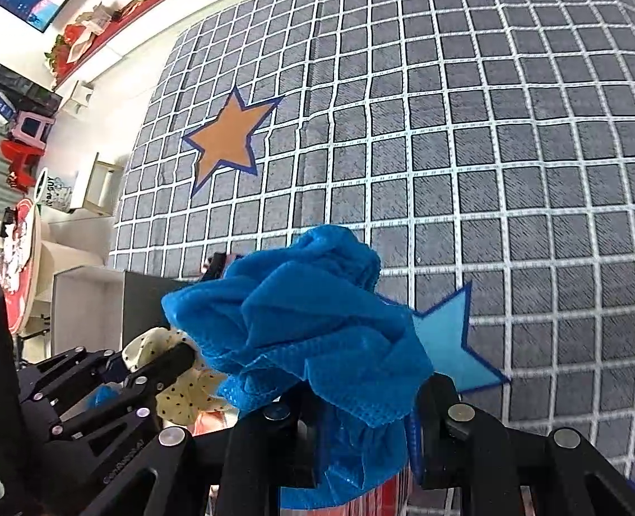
sensor-to-surface at (566, 396) distance	20 centimeters
depth of the surface at (184, 413)	20 centimeters
estimated depth of the surface at (314, 153)	34 centimeters
closer one (the surface at (317, 219), the surface at (126, 64))	the surface at (317, 219)
nearest pick (the surface at (445, 367), the surface at (132, 329))	the surface at (445, 367)
est. distance the surface at (132, 329) to the surface at (317, 219)	21 centimeters
